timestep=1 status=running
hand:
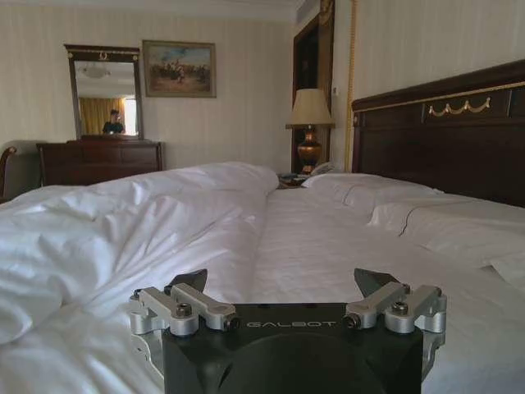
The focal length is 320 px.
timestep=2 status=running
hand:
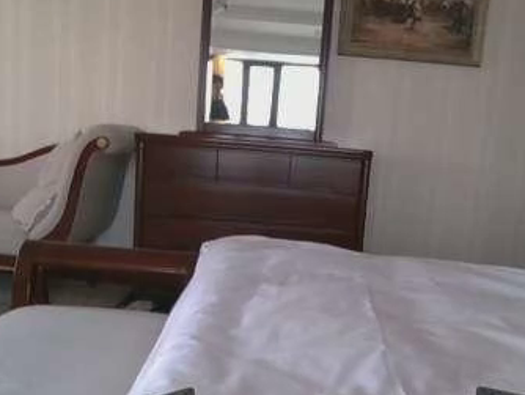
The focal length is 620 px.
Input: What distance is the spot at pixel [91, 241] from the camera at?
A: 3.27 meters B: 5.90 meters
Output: A: 3.27 meters
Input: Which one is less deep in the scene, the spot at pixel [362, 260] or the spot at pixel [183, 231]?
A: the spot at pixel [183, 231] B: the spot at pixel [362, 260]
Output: B: the spot at pixel [362, 260]
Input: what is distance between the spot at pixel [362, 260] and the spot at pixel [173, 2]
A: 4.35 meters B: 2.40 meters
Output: B: 2.40 meters
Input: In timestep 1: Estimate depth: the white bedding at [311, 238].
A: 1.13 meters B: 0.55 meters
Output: A: 1.13 meters
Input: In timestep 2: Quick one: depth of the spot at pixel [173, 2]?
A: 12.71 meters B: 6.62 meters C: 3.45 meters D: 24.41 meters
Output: C: 3.45 meters
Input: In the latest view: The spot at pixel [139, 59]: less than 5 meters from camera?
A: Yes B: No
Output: A: Yes
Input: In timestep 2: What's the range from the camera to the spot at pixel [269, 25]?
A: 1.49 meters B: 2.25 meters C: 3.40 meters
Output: C: 3.40 meters
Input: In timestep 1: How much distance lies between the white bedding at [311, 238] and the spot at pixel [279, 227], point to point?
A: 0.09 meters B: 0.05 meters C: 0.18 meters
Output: C: 0.18 meters
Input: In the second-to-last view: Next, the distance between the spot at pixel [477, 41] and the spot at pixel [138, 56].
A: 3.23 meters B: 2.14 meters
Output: A: 3.23 meters
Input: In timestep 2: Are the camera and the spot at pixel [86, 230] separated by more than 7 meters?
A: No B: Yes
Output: A: No
